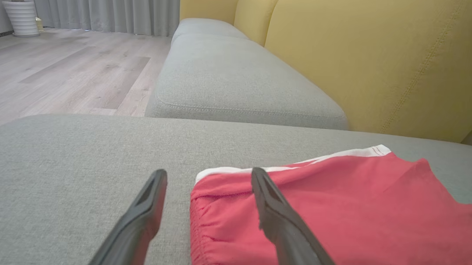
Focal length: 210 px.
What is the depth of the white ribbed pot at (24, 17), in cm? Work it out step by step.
True span: about 27.5 cm
Edges: (10, 20), (35, 15)
Span in pixels = sqrt((35 - 10)^2 + (20 - 15)^2) = 25 px
Depth = focal length * true span / span in pixels = 210 * 27.5 / 25 = 231.0 cm
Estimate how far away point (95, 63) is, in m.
1.854
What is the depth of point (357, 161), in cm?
26.9
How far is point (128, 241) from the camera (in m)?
0.069
